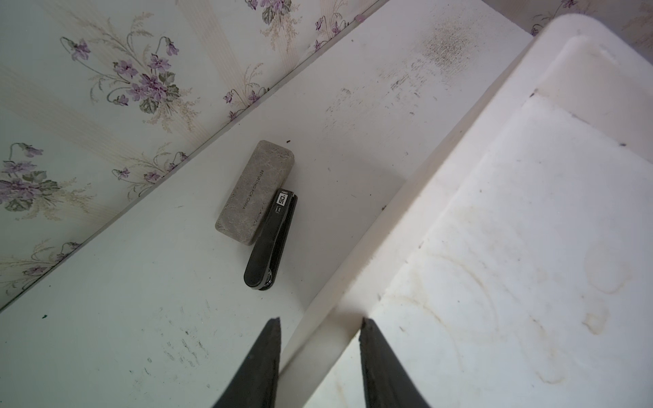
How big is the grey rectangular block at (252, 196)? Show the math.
Real size ≈ 15.8 cm
Edge pixels: (232, 237), (279, 146)
Apparent size = sqrt((279 - 232)^2 + (237 - 146)^2) = 102 px
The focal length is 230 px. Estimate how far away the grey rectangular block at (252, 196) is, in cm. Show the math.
Depth = focal length * real size / apparent size = 230 * 15.8 / 102 = 35.6 cm
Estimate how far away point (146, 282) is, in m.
0.38
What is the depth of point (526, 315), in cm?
12.4
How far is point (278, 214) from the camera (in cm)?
35.0
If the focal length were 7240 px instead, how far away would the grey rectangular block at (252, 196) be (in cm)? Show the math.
Depth = focal length * real size / apparent size = 7240 * 15.8 / 102 = 1121.5 cm
